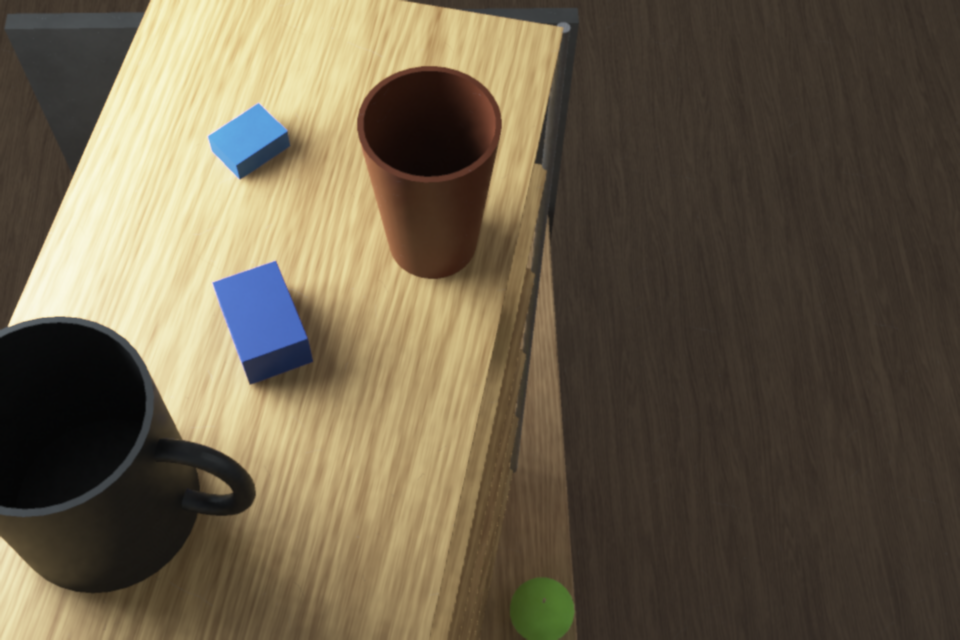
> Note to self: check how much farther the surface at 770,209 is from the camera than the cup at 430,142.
2.04 meters
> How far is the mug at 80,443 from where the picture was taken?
0.60 meters
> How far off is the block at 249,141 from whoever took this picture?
0.68 meters
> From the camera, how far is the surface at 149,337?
0.63 meters
